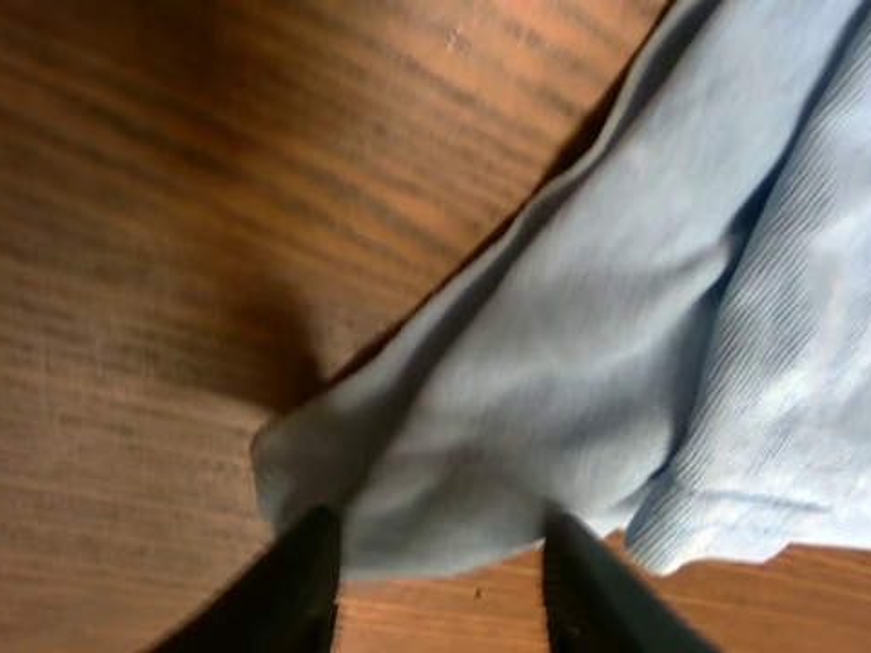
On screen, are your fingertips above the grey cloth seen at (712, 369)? no
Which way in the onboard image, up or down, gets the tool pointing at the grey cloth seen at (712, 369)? up
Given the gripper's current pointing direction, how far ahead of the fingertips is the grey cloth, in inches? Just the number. 1.1
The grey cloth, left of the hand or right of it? right
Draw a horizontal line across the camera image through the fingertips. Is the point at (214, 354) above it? yes
